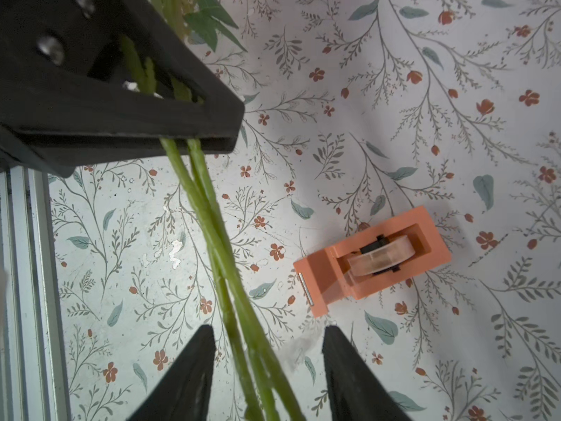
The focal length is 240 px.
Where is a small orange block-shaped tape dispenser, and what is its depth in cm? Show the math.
Location: (372, 262)
Edges: (304, 288), (438, 232)
Size in the image = √((438 − 304)² + (288 − 232)²) = 145 px
Real size ≈ 11.2 cm
Distance from the camera = focal length × real size / size in the image = 240 × 11.2 / 145 = 18.5 cm
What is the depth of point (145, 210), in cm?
29.1
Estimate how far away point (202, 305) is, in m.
0.262
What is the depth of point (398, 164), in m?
0.249
